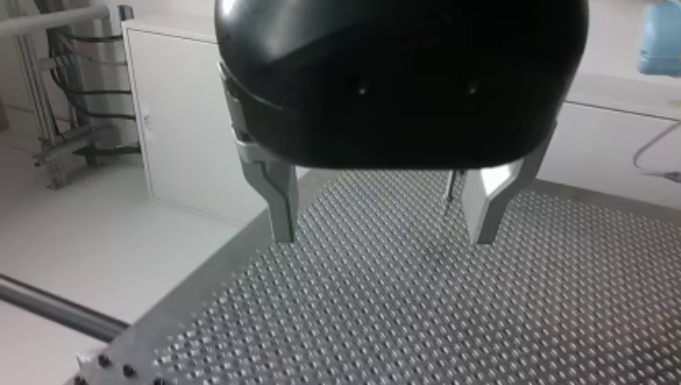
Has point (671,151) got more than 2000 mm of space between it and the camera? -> no
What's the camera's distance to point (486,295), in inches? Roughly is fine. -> 25 in
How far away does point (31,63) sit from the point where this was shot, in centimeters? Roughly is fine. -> 221 cm
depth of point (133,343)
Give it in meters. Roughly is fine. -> 0.52 m
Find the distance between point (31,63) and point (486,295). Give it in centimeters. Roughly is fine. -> 231 cm
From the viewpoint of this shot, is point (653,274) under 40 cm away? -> no
